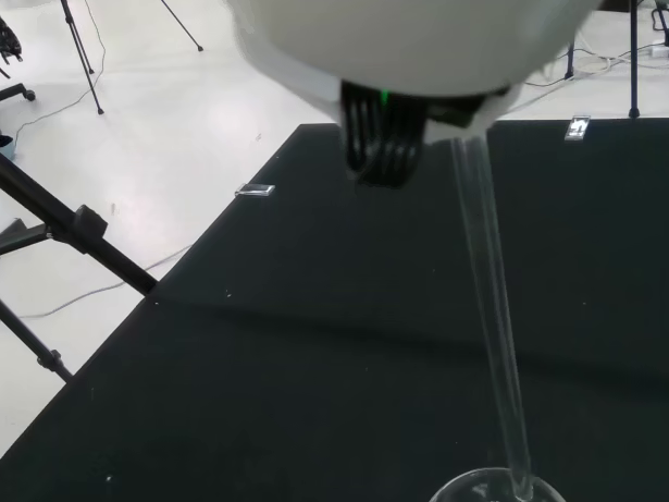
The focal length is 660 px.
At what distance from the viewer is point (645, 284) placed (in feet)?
1.661

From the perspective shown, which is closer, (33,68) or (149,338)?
(149,338)

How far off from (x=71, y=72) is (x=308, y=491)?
3.688 meters

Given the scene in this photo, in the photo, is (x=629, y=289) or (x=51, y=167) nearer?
(x=629, y=289)

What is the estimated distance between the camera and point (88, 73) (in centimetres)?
349.0

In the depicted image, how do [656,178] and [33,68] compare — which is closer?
[656,178]

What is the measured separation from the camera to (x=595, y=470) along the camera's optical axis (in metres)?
0.401

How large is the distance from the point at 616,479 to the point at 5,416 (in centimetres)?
160.9

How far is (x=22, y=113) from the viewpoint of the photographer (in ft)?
10.948

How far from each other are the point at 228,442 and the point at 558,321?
0.258 m

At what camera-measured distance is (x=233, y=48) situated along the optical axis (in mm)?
3340

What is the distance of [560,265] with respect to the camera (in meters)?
0.544

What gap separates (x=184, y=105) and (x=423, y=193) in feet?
8.038

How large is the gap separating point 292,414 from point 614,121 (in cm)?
45.5

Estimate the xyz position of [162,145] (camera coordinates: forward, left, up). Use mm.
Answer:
(2668, 688, 423)

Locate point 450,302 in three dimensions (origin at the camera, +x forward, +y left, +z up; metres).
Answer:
(0.541, -0.095, -0.042)

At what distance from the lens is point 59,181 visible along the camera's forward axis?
263.9 cm

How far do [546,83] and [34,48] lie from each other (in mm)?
3251

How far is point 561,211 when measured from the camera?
1.956ft

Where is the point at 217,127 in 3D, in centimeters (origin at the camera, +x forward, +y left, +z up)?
(267.3, 47.2, 49.5)

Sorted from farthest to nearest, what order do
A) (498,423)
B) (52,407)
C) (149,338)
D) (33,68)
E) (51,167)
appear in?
(33,68) → (51,167) → (149,338) → (52,407) → (498,423)

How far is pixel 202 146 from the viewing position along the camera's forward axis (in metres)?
2.573

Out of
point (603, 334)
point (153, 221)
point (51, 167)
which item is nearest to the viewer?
point (603, 334)
